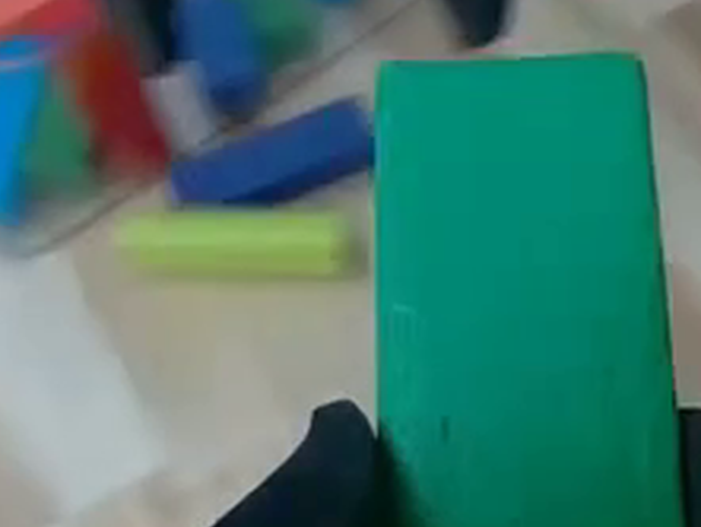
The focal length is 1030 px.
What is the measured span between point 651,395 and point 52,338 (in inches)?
11.43

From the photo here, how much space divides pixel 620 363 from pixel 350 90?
0.308 m

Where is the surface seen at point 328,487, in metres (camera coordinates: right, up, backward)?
(-0.002, -0.018, -0.085)

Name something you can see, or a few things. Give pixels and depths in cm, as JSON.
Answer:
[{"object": "green block", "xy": [512, 341], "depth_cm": 10.0}]

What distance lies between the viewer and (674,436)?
0.314 feet

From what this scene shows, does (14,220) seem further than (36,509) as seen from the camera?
Yes

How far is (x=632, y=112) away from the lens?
0.106 metres

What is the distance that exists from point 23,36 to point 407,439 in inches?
14.06

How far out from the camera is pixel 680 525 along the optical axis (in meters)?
0.093

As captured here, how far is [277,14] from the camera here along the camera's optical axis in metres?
0.396

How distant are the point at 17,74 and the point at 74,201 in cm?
5.5

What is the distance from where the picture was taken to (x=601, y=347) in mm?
99

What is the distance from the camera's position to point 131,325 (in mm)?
354

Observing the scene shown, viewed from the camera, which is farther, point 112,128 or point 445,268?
point 112,128

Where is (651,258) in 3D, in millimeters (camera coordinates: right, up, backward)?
(30, 0, -101)

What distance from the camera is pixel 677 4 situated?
0.395 meters

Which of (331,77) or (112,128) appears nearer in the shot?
(112,128)

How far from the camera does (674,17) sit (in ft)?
1.289
